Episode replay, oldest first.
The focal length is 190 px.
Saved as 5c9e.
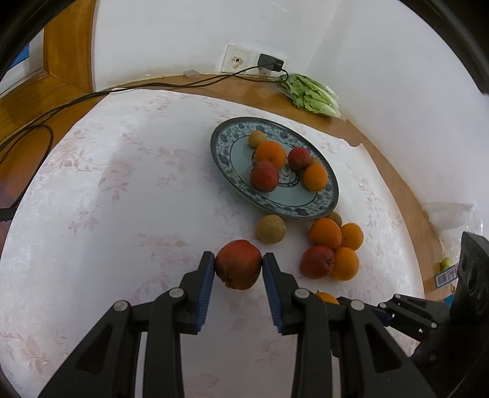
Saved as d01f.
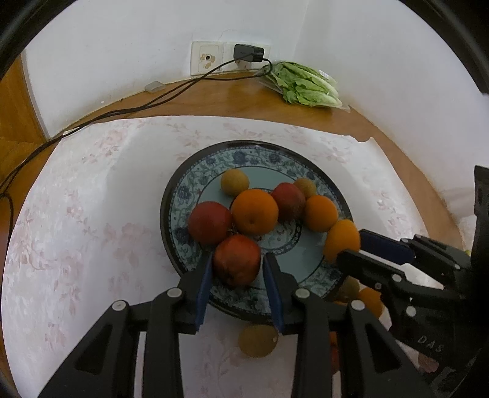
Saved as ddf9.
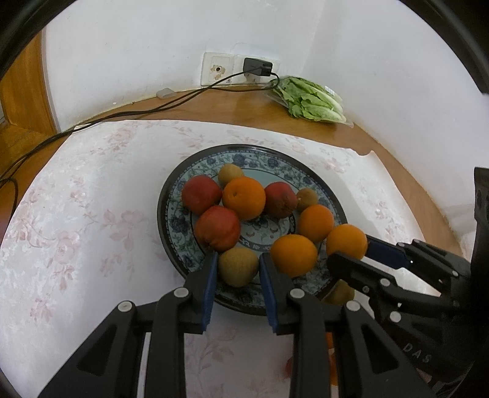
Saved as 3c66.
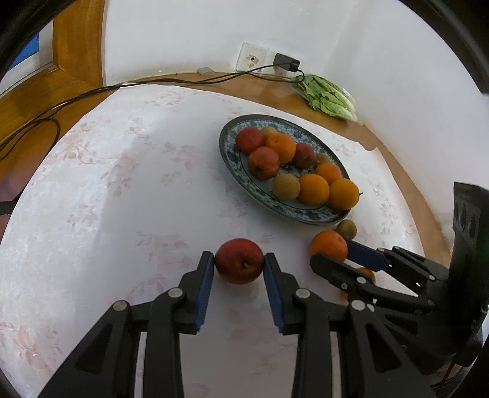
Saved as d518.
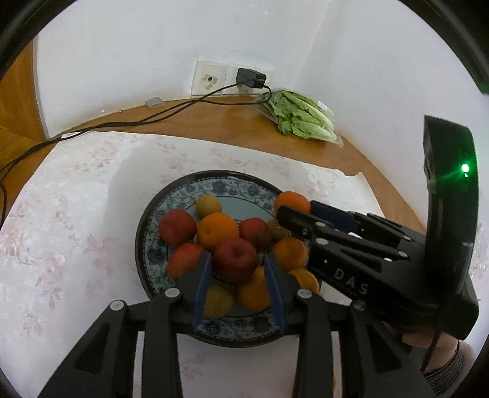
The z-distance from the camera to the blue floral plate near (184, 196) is 18.5 cm.
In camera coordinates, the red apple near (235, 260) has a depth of 10.8 cm.
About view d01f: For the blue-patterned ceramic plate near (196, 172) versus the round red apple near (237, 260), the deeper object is the blue-patterned ceramic plate.
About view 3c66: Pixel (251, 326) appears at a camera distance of 11.7 cm.
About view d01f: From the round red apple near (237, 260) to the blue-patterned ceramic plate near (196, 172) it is 9.6 cm.
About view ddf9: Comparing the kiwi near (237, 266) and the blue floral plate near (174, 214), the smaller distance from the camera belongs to the kiwi.
